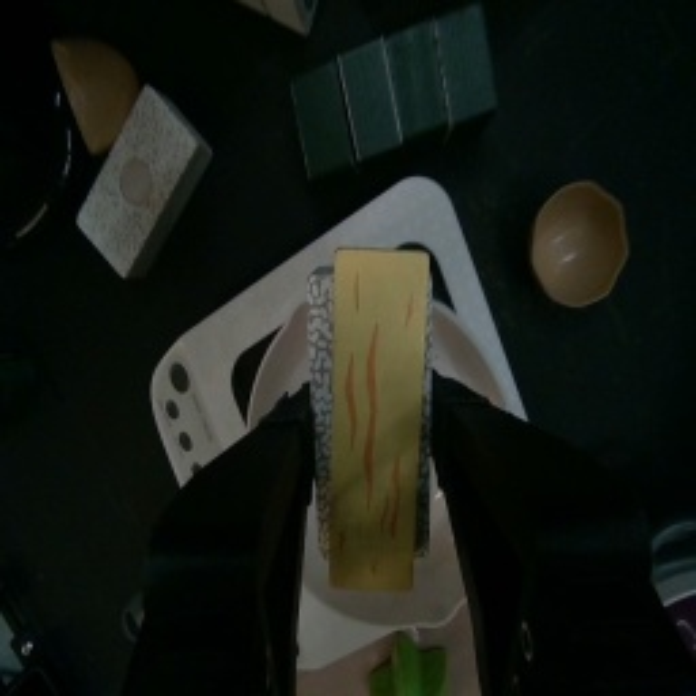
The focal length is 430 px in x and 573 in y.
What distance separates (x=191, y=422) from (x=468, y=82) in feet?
0.60

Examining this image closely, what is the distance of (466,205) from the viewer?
0.22 metres

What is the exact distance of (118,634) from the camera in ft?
0.88

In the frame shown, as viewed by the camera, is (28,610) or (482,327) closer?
(482,327)

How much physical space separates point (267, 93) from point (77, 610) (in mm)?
264

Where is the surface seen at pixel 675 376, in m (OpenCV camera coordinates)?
(0.168, 0.012, 0.218)

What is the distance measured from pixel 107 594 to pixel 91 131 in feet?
0.67

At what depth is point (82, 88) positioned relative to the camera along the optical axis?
21.1 cm

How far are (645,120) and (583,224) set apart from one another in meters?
0.05

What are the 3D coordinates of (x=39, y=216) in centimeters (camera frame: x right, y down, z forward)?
(-17.0, -5.3, 23.1)

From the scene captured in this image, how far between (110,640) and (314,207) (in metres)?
0.24

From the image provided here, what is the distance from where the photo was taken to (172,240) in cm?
23.6

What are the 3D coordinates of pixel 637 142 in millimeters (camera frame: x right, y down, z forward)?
(143, -76, 210)

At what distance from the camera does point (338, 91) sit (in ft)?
0.62

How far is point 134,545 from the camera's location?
0.26 m

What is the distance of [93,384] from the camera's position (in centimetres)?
25.1

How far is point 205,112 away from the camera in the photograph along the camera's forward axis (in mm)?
228

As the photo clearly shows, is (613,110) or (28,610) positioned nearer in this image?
(613,110)

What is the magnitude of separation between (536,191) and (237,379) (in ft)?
0.55

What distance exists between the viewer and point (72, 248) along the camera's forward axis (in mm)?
243
